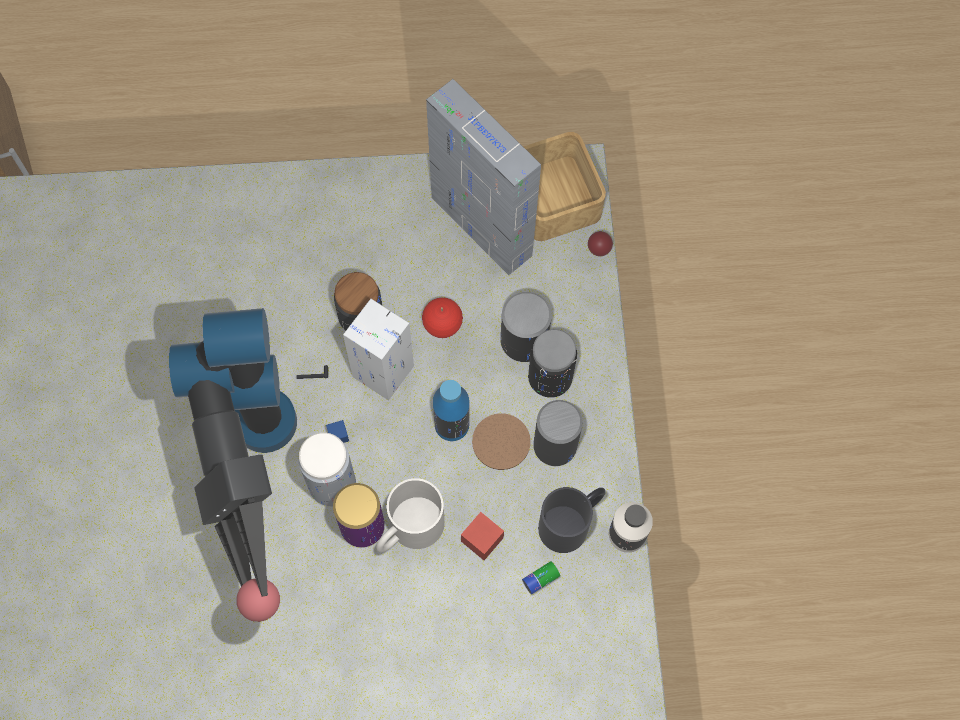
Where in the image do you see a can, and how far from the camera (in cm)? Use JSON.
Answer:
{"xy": [523, 324], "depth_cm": 208.4}

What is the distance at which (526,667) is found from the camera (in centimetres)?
201.8

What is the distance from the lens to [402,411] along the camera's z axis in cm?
215.1

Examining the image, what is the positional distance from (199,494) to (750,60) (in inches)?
80.55

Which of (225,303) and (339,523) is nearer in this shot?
(339,523)

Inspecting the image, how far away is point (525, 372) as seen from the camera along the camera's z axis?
2175 mm

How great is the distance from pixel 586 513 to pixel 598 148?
24.73 inches

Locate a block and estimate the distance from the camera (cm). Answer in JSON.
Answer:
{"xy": [482, 536], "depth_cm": 203.9}

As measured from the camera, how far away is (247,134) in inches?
132.09

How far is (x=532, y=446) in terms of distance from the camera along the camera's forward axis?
6.999 ft

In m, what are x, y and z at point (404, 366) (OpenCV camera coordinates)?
(-0.113, 0.010, 2.125)

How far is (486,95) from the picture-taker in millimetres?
3397

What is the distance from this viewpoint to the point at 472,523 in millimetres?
2045

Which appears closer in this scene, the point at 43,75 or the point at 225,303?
the point at 225,303

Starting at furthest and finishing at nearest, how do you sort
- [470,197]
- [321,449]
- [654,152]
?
1. [654,152]
2. [470,197]
3. [321,449]

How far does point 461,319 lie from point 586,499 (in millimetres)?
355

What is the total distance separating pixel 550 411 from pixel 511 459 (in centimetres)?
13.4

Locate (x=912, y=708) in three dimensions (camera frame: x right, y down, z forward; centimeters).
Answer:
(88.6, 71.4, 289.7)

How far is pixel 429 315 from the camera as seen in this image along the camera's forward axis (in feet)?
7.055
